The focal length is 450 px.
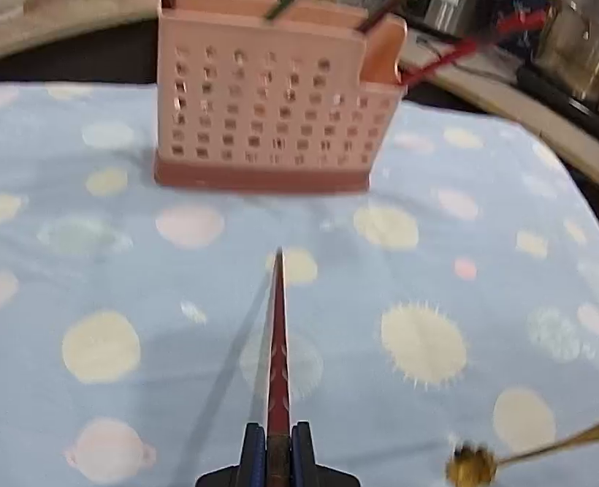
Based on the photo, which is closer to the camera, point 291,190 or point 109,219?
point 109,219

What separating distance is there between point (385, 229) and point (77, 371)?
9.81 inches

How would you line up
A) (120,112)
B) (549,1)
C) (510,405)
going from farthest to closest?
(549,1) > (120,112) > (510,405)

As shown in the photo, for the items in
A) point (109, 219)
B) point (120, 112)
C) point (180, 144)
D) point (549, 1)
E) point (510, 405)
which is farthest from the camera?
point (549, 1)

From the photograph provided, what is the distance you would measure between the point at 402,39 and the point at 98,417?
0.35 m

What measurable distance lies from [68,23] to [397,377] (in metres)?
0.61

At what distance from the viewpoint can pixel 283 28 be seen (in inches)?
10.61

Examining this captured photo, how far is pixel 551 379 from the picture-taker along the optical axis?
0.27 meters

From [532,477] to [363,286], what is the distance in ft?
0.56

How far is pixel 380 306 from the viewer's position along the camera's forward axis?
0.971 feet

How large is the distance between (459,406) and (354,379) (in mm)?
68

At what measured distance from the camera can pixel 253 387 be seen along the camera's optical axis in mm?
233

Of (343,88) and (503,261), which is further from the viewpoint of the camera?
(503,261)

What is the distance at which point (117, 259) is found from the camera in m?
0.28

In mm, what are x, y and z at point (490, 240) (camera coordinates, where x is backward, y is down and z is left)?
(-375, -7, -169)

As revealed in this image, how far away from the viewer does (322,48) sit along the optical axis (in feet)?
0.94

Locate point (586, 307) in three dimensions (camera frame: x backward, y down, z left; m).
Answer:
(-0.336, 0.045, -0.253)

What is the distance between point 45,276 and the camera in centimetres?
25.8

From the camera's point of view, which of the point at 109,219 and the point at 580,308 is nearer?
the point at 109,219

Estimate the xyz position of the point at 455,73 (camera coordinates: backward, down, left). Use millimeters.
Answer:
(-749, -318, -282)

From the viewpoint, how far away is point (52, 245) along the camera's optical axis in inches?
10.95

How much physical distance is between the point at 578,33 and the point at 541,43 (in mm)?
110

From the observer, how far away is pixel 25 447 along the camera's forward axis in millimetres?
176
